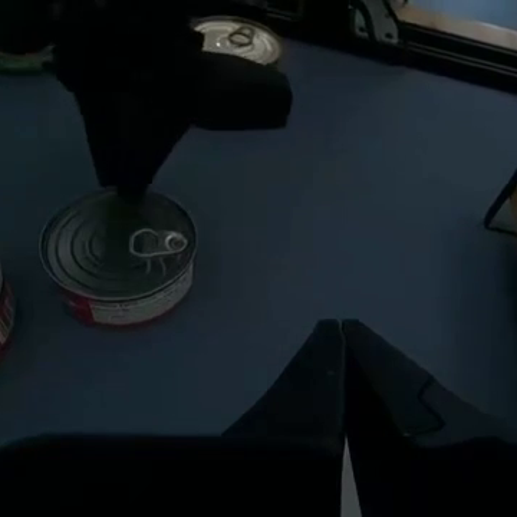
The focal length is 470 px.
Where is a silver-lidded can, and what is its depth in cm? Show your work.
Position in the image: (119, 246)
Edges: (41, 253), (193, 263)
Apparent size = √((193 - 41)² + (263 - 253)²) = 152 px
Physical size ≈ 8.1 cm
Distance = focal length · physical size / apparent size = 470 · 8.1 / 152 = 25.0 cm
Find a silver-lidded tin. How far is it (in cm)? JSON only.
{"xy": [237, 36], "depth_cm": 40.9}
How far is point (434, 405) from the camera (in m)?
0.066
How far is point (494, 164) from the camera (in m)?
0.444
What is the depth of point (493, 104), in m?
0.519
